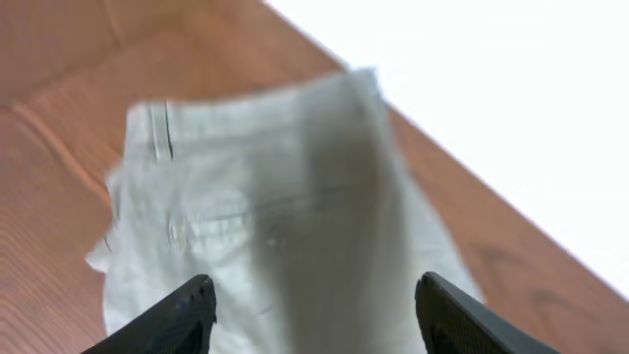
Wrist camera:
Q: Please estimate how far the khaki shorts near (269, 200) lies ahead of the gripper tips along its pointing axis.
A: 252 mm.
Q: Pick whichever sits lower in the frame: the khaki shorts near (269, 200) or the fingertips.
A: The fingertips.
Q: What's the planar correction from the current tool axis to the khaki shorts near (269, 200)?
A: Left by 54 mm; down by 115 mm.
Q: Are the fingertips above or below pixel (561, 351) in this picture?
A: Above.
